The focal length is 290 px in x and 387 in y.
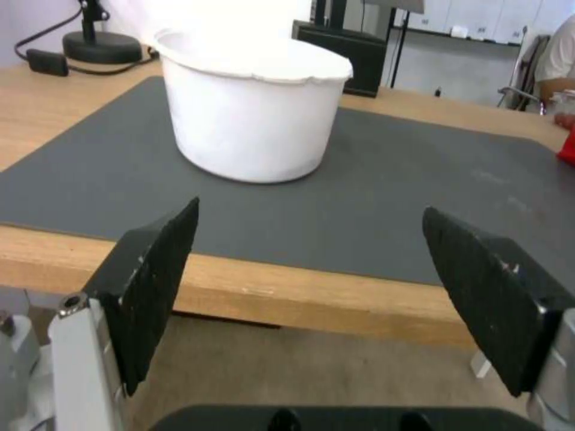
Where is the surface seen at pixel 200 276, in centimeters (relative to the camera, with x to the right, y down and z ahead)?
(-6.6, 3.4, 22.4)

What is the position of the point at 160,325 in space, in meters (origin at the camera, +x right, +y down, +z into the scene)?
(-0.042, 0.027, 0.096)

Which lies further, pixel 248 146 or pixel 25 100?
pixel 25 100

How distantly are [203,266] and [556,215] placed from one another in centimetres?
43.4

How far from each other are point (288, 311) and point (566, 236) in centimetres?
34.2

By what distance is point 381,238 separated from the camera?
285mm

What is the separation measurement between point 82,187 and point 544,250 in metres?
0.47

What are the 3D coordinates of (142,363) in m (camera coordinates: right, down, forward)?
(-0.043, 0.033, 0.086)

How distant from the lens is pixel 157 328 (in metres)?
0.10

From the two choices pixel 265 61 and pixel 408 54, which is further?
pixel 408 54

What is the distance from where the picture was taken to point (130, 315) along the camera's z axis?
7.9 cm

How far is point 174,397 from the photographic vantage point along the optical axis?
96.7 cm

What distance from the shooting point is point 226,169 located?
312mm

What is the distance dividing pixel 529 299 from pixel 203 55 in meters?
0.42

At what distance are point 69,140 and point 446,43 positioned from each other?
329.8 centimetres

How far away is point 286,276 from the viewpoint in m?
0.23

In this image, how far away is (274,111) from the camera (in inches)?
11.08

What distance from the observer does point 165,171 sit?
0.32 meters

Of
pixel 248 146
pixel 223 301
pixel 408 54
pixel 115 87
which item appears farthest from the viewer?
pixel 408 54

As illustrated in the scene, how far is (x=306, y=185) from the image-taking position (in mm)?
340

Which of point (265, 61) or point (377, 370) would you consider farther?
point (377, 370)

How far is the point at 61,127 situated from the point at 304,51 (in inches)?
12.96

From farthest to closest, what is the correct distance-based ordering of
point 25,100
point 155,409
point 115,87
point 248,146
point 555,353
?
point 155,409 > point 115,87 > point 25,100 > point 248,146 > point 555,353
